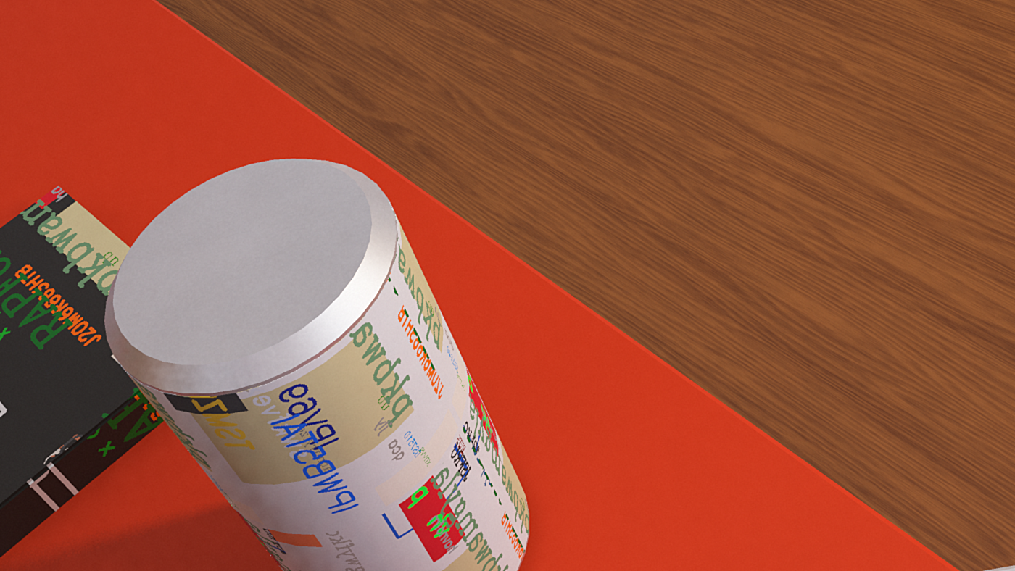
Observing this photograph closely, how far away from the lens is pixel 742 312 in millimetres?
1163

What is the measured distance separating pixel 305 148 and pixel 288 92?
1.13m

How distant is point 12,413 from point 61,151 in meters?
0.16

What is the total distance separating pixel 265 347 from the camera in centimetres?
24.5

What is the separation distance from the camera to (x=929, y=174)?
1.22 m

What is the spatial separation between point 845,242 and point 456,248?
0.83 meters

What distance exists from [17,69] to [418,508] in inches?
15.22

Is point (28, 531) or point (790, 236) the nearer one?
point (28, 531)

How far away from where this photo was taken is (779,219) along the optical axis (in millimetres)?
1227

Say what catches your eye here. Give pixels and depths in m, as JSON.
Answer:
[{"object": "can", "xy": [316, 374], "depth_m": 0.249}]

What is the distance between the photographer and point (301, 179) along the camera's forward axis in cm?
27.6

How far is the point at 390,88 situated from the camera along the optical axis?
1.53 meters

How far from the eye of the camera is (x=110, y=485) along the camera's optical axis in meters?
0.40

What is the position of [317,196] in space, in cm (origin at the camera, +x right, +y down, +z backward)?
(-4.1, -1.9, -27.1)

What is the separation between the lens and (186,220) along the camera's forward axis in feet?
0.91

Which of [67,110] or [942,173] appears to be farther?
[942,173]

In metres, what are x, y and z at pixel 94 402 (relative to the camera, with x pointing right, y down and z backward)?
(-0.131, 0.037, -0.400)

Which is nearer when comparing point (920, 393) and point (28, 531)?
point (28, 531)
